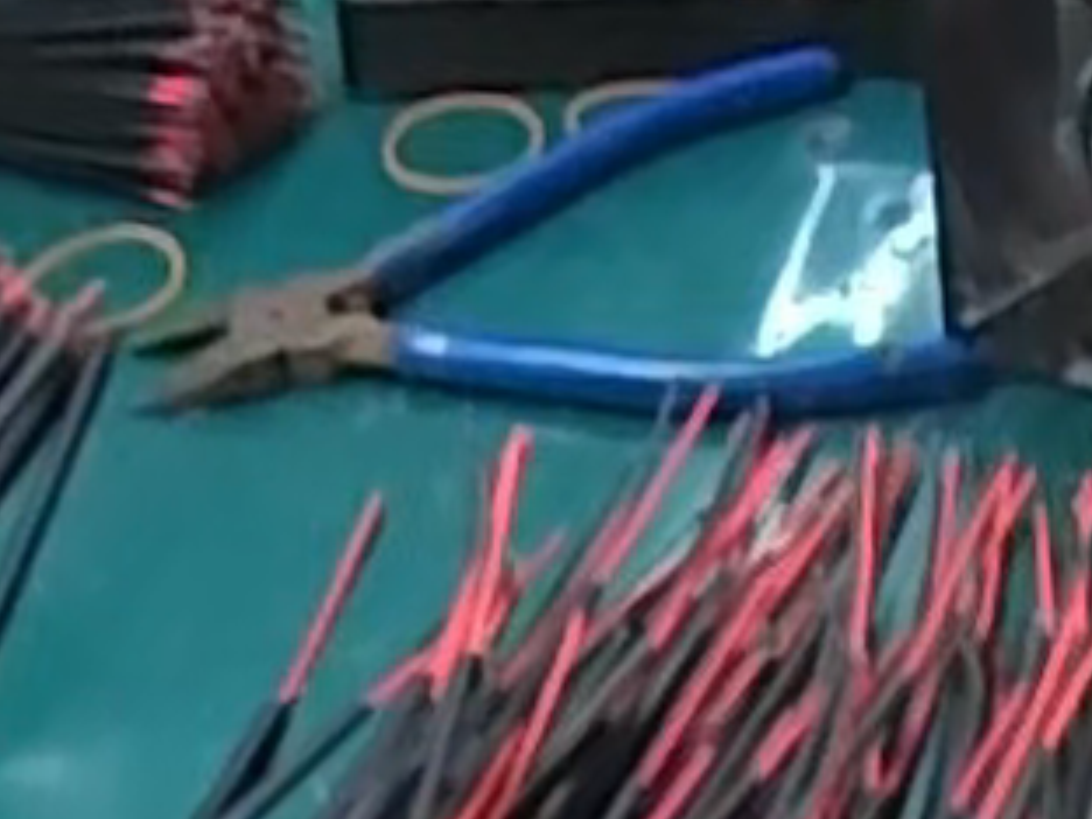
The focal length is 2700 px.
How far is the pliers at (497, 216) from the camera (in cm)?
51.3
